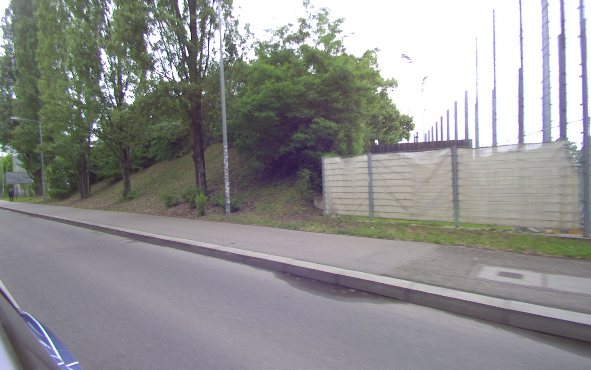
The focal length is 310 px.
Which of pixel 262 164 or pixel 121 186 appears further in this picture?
pixel 121 186

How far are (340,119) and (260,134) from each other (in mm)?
4272

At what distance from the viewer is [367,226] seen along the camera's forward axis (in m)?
8.60

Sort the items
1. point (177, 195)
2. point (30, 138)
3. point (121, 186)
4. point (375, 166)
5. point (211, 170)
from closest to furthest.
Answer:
point (375, 166) < point (177, 195) < point (211, 170) < point (121, 186) < point (30, 138)

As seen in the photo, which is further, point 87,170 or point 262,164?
point 87,170

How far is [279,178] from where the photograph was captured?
15942 millimetres

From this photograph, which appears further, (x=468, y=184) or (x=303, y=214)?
(x=303, y=214)

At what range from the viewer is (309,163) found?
15.0 meters

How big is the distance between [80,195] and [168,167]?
13081 mm

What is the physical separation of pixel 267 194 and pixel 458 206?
8.47m

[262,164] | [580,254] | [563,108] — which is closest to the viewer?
[580,254]

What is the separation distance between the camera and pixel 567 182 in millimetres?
6862

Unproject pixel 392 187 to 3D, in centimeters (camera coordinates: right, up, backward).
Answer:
(313, -11, -946)

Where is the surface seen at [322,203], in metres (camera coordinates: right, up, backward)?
(1.35, -0.79, -13.01)

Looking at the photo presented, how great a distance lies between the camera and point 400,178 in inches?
364

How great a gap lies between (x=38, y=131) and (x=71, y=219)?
27287mm

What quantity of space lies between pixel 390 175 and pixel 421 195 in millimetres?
1074

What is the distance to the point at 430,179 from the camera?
8.79 meters

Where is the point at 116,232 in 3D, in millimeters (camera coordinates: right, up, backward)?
(-5694, -1545, -10040)

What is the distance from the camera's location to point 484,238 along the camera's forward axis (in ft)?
21.5

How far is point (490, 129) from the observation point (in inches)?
495

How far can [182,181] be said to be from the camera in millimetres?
21627

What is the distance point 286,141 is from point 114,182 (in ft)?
79.5
